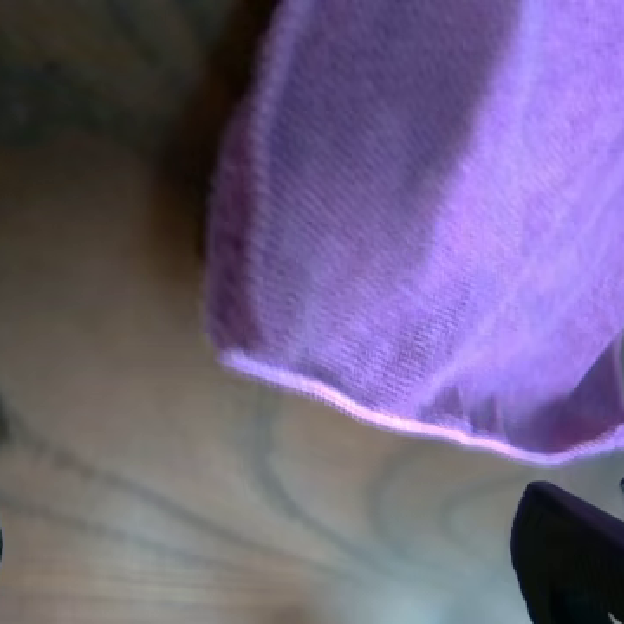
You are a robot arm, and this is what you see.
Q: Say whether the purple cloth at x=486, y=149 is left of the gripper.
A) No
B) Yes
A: A)
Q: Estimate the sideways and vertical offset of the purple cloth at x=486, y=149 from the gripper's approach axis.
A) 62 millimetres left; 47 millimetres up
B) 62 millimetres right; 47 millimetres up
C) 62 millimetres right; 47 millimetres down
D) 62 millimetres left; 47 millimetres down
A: B)
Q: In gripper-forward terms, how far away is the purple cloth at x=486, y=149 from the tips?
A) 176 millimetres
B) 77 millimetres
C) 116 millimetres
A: B)
